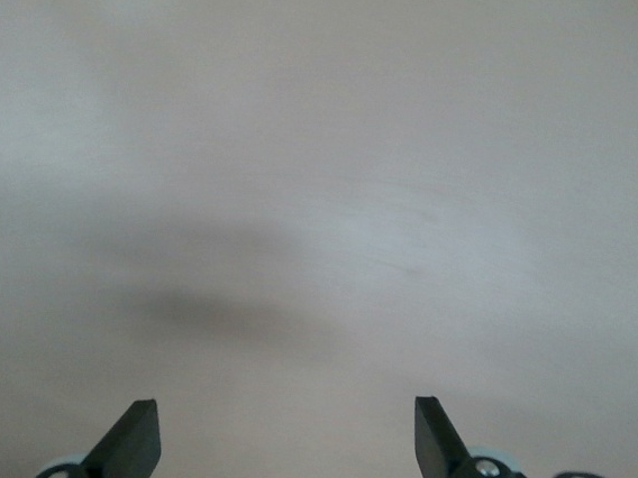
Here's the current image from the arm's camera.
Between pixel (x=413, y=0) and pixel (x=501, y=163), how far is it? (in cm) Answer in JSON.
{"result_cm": 15}

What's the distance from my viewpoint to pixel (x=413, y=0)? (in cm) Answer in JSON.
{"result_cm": 35}

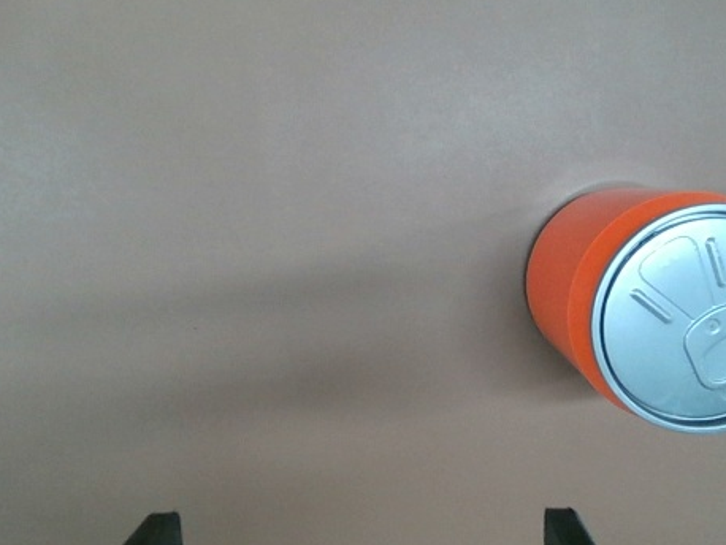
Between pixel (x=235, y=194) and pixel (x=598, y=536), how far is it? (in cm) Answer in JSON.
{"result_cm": 54}

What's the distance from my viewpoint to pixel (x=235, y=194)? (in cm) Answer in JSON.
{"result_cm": 63}

